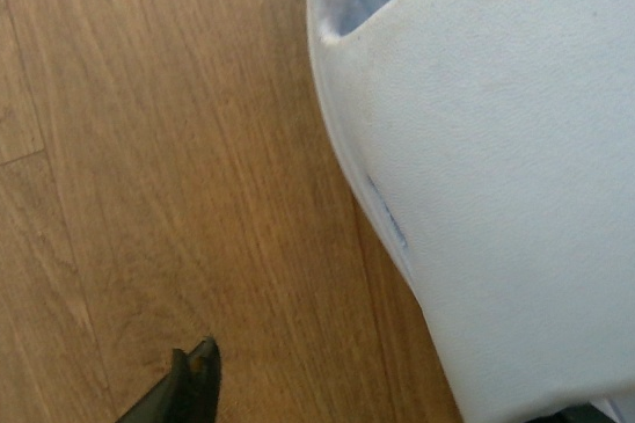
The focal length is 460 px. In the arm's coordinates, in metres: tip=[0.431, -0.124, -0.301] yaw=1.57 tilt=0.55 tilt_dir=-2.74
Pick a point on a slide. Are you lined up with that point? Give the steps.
Slide: at (516, 180)
Going straight down, the gripper lands at: (365, 323)
Offset right in the image: about 0.028 m
Offset up in the image: about 0.034 m
Image right, in the arm's axes = (cos(yaw), sin(yaw)) = (cos(1.57), sin(1.57)) = (0.001, 1.000)
Image up, in the arm's axes = (-sin(yaw), cos(yaw)) = (-1.000, 0.001)
Move = offset right * image right + offset up * image up = 0.028 * (0.001, 1.000) + 0.034 * (-1.000, 0.001) = (-0.034, 0.028) m
Goal = tip + move = (0.431, -0.124) + (-0.034, 0.028) = (0.397, -0.096) m
Distance to move = sqrt((-0.034)^2 + 0.028^2) = 0.044 m
Lined up (within 0.02 m)? 0.044 >= 0.02, so no
